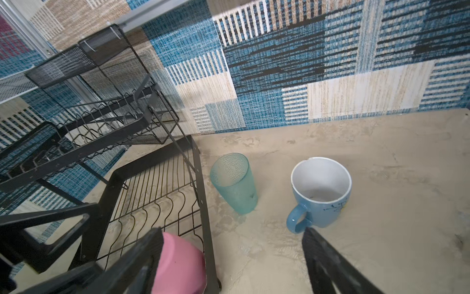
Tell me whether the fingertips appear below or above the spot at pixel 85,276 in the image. The fingertips appear above the spot at pixel 85,276 in the image.
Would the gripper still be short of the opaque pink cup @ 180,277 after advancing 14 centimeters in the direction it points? No.
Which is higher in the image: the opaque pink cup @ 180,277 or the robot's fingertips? The robot's fingertips are higher in the image.
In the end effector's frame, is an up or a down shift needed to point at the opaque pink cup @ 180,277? It's down in the gripper's frame.
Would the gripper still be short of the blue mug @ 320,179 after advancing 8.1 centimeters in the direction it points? Yes.
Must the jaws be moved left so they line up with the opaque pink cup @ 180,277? Yes.
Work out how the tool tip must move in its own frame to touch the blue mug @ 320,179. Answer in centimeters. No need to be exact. It's 16 centimeters to the right, 10 centimeters down and 19 centimeters forward.
